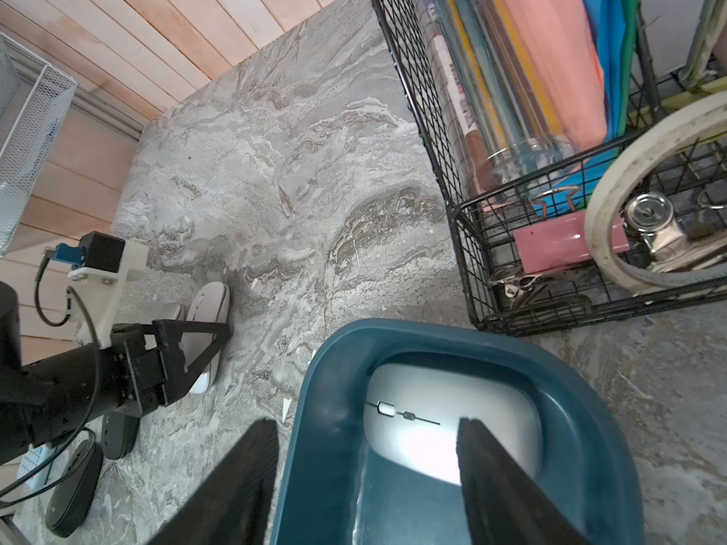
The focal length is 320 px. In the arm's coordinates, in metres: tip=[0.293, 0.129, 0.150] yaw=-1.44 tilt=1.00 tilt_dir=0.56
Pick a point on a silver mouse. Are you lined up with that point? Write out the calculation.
Silver mouse: at (502, 417)
Spot straight below the gripper: (490, 418)
Gap right in the picture ≈ 0.012 m
Gap up in the picture ≈ 0.002 m
Picture right, in the arm's axes = (cos(yaw), sin(yaw)) = (cos(-1.44), sin(-1.44)) = (0.130, -0.991)
Picture up, in the arm's axes = (-sin(yaw), cos(yaw)) = (0.991, 0.130)
Move = gap right * picture right + gap up * picture up = 0.012 * (0.130, -0.991) + 0.002 * (0.991, 0.130) = (0.004, -0.012) m
Target = tip + move = (0.293, 0.129) + (0.004, -0.012) = (0.297, 0.117) m
Length of the move = sqrt(0.004^2 + (-0.012)^2) = 0.013 m
Lined up (within 0.02 m)? 0.013 < 0.02, so yes
